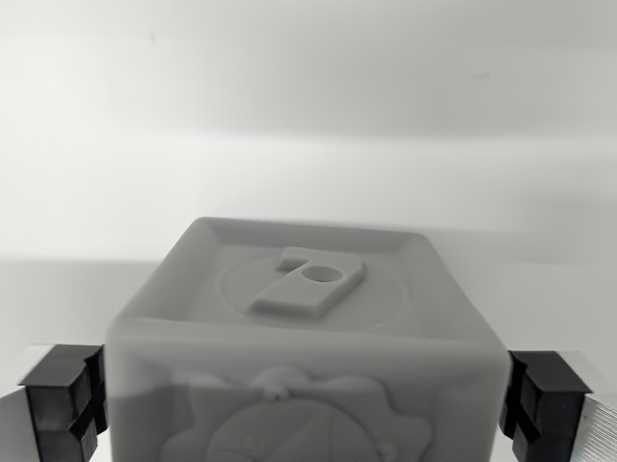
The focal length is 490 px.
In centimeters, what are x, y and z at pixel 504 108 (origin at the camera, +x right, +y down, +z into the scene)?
(4.1, -2.7, 10.7)

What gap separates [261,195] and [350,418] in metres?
0.058

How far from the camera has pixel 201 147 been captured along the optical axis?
0.110 meters

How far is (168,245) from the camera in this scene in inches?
4.57

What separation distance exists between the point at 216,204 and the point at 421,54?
0.184 feet

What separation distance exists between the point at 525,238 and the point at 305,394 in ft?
0.238

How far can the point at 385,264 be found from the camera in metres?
0.104

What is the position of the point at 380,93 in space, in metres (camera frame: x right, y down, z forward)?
(0.014, -0.030, 0.106)

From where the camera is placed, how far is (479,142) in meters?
0.109

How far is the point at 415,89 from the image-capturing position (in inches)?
4.17

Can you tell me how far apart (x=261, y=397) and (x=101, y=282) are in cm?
6.8

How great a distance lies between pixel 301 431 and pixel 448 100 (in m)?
0.075

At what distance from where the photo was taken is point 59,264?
0.118 meters

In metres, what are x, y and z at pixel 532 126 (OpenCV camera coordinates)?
(0.048, -0.023, 0.108)

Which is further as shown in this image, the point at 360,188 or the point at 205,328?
the point at 360,188

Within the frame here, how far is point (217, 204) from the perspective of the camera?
11.3 cm

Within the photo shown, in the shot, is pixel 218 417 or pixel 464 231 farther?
pixel 464 231

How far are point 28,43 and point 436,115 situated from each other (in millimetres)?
88

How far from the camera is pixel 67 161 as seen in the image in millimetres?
110

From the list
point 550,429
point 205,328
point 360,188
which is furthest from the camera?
point 360,188

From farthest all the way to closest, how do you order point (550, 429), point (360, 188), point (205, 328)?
point (360, 188) > point (550, 429) > point (205, 328)

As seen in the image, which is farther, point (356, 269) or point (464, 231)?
point (464, 231)

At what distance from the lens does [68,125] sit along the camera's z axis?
0.355 ft
